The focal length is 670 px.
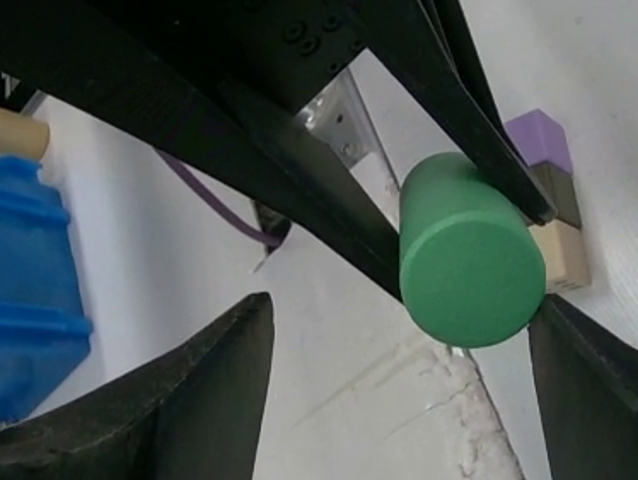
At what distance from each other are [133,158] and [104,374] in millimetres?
204

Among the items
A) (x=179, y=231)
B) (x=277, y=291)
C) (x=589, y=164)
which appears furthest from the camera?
(x=179, y=231)

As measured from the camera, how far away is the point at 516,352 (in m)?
0.340

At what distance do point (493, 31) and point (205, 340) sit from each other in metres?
0.341

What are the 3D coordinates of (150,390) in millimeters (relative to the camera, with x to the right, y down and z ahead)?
(-22, 20, 94)

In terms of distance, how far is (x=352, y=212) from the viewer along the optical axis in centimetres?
16.6

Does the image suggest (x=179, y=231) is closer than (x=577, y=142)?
No

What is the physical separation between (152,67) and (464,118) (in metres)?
0.069

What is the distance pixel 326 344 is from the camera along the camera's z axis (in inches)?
16.98

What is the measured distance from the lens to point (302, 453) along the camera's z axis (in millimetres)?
427

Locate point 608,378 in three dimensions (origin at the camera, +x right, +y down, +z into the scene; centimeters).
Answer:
(3.9, 1.9, 8.8)

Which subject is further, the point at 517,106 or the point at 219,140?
the point at 517,106

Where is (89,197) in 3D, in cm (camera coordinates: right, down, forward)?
(-22.5, -4.3, 69.9)

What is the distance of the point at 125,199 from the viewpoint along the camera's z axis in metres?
0.659

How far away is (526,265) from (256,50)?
0.320ft

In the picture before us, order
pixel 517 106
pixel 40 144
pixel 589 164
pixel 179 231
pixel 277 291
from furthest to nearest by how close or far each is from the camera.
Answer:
pixel 40 144 → pixel 179 231 → pixel 277 291 → pixel 517 106 → pixel 589 164

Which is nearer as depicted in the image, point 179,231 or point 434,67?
point 434,67

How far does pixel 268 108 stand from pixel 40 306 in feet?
1.601

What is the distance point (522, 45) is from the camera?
1.244 ft

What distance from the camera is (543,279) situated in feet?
0.434

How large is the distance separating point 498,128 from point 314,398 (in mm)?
293

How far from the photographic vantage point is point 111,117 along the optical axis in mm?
153

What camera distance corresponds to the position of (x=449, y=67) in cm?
14.7
